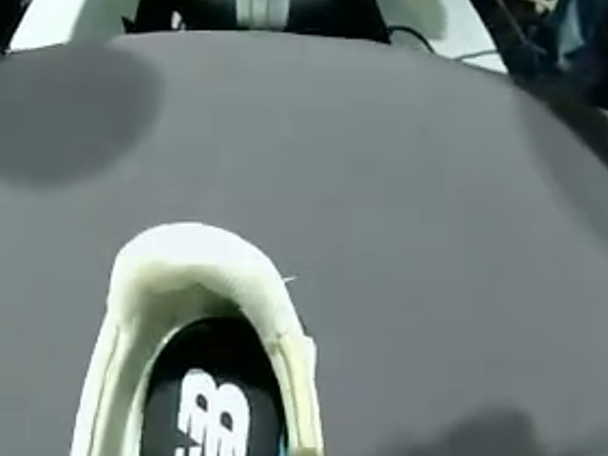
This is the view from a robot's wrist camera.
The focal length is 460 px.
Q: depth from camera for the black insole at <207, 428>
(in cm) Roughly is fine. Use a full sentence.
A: Looking through the camera, the black insole at <207, 428> is about 16 centimetres away.
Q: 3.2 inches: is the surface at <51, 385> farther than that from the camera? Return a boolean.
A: true
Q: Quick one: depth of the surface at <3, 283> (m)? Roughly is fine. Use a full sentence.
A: From the viewpoint of this photo, the surface at <3, 283> is 0.22 metres away.
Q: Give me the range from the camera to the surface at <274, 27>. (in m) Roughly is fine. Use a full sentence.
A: In camera coordinates, the surface at <274, 27> has a depth of 0.65 metres.
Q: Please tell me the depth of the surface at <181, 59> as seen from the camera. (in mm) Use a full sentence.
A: Measured from the camera, the surface at <181, 59> is 309 millimetres away.
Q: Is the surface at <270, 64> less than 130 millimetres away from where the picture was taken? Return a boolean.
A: false
